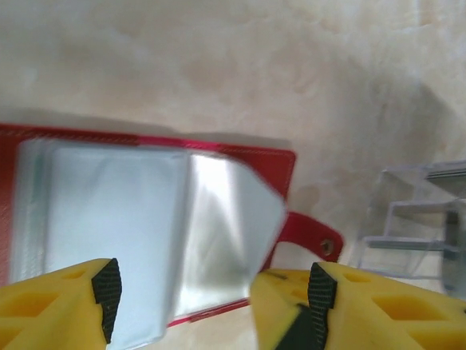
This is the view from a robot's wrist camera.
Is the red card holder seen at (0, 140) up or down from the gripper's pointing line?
up
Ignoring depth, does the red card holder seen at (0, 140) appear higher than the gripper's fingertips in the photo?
yes
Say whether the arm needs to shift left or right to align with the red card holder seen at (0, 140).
left
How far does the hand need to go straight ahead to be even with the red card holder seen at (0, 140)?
roughly 0.036 m
